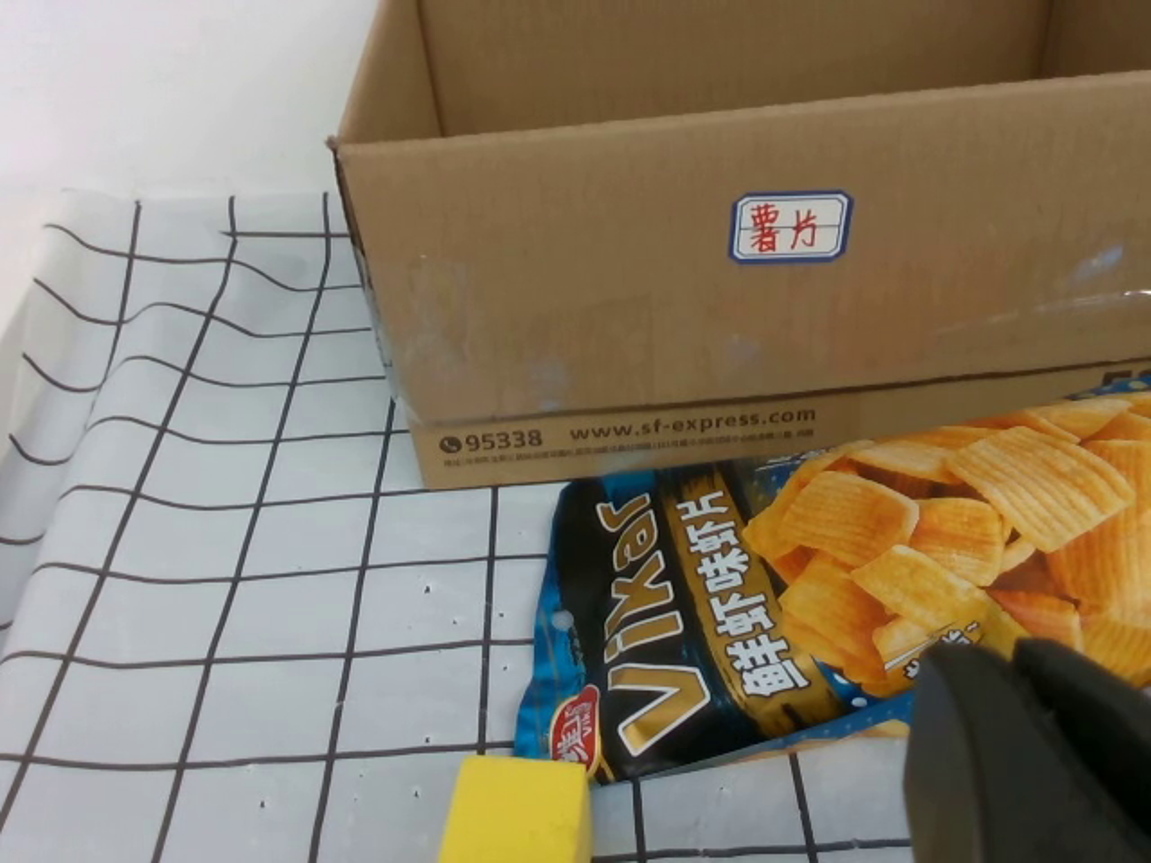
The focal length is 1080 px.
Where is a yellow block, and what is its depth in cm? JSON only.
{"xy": [522, 809], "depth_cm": 29.9}
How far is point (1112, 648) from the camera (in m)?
0.28
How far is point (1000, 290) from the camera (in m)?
0.38
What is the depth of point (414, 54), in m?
0.48
